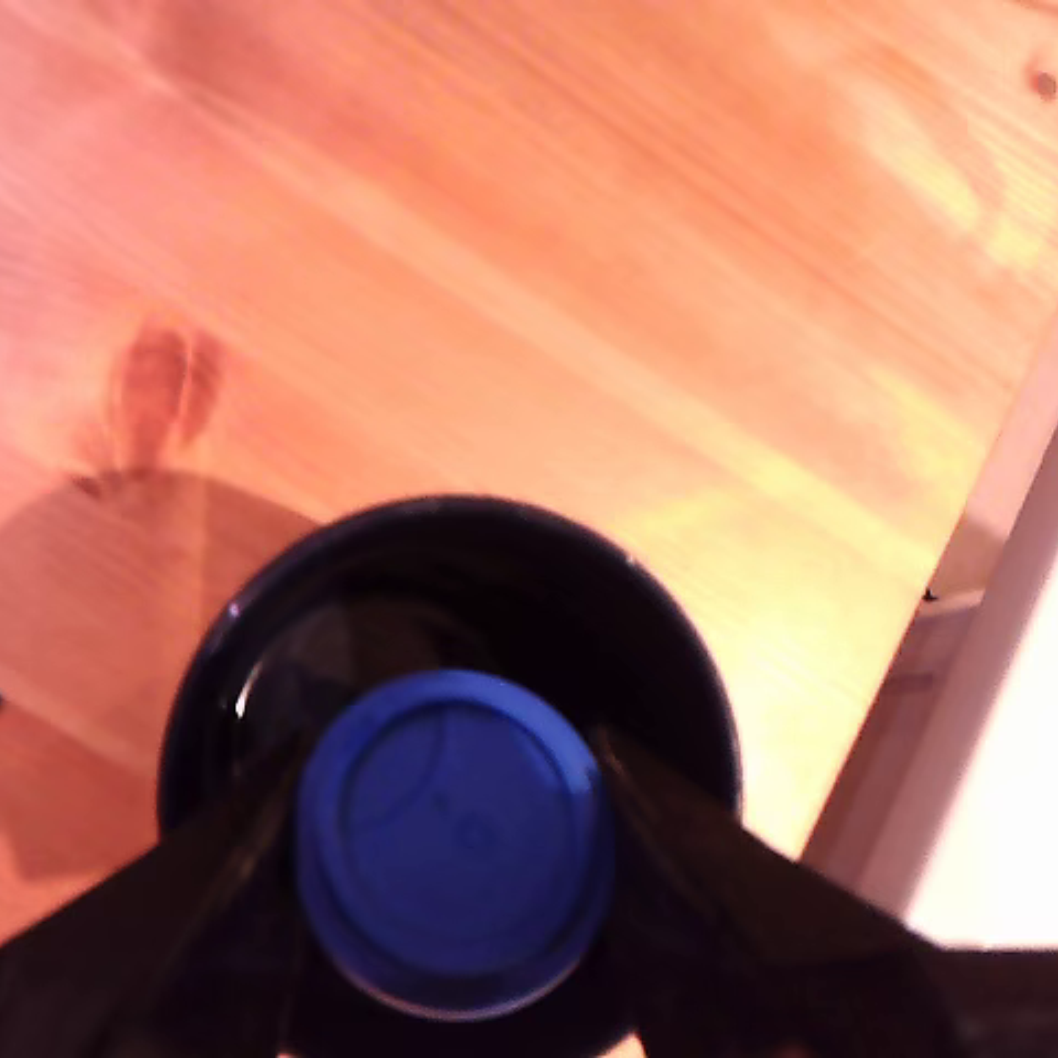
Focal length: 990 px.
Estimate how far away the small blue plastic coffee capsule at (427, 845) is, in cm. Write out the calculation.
Real span ≈ 3.3 cm
Endpoints: (296, 845), (611, 845)
Span in pixels = 611 − 296 = 315 px
Distance from the camera = focal length × real span ÷ span in pixels = 990 × 3.3 ÷ 315 = 10.4 cm
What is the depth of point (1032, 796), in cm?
25.2
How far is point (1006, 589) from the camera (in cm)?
25.9
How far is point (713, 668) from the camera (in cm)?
14.8
